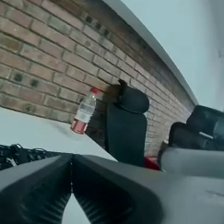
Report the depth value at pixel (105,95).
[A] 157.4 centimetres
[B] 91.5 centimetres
[B] 91.5 centimetres
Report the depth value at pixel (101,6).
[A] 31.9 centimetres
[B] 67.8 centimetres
[B] 67.8 centimetres
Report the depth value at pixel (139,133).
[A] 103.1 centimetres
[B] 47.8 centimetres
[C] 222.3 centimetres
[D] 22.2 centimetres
[A] 103.1 centimetres
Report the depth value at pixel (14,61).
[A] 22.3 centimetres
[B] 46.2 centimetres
[B] 46.2 centimetres
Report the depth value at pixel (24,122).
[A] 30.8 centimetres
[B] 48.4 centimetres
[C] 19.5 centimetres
[B] 48.4 centimetres
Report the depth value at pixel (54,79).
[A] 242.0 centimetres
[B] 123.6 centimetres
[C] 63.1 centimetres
[C] 63.1 centimetres
